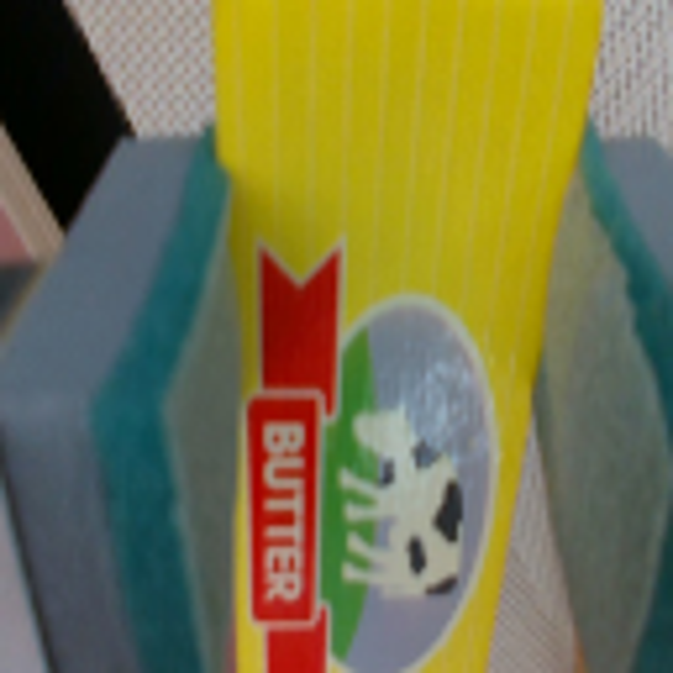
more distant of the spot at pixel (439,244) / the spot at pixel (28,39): the spot at pixel (28,39)
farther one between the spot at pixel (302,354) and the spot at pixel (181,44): the spot at pixel (181,44)
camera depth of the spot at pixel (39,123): 171 millimetres
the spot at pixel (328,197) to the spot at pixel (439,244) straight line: 14 millimetres
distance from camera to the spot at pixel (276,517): 89 millimetres
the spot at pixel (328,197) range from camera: 75 millimetres
